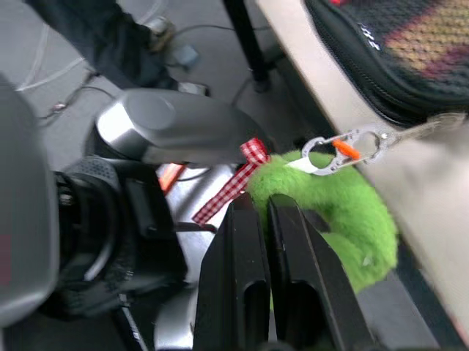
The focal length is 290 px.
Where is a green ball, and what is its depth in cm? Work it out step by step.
Location: (344, 212)
Edges: (260, 166), (397, 258)
Apparent size = √((397 − 260)² + (258 − 166)²) = 165 px
Real size ≈ 5.9 cm
Depth = focal length × real size / apparent size = 290 × 5.9 / 165 = 10.4 cm
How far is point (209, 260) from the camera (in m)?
0.071
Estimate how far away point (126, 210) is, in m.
0.170
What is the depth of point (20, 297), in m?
0.109
